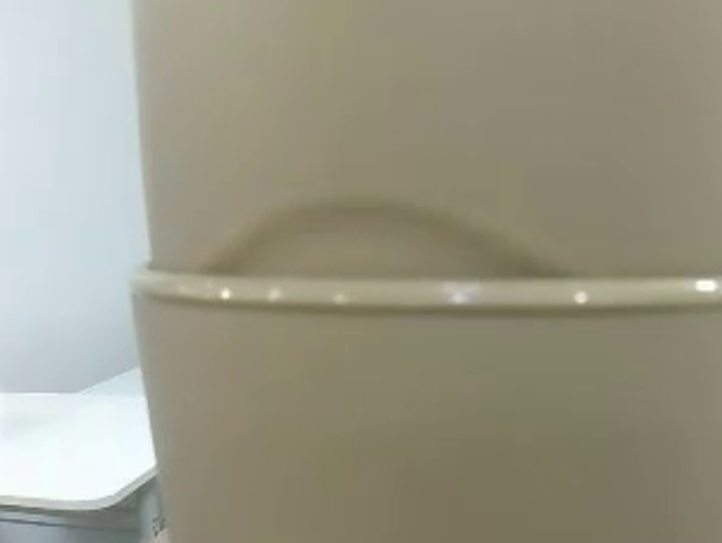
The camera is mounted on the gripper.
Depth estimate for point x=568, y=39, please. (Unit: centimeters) Approximately 6.5 cm.
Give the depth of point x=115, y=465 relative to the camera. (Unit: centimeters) Approximately 121.3 cm.
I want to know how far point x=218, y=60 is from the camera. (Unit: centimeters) Approximately 7.3 cm.
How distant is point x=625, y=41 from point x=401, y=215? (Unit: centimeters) Approximately 2.3 cm.
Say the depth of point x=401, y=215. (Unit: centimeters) Approximately 6.8 cm.
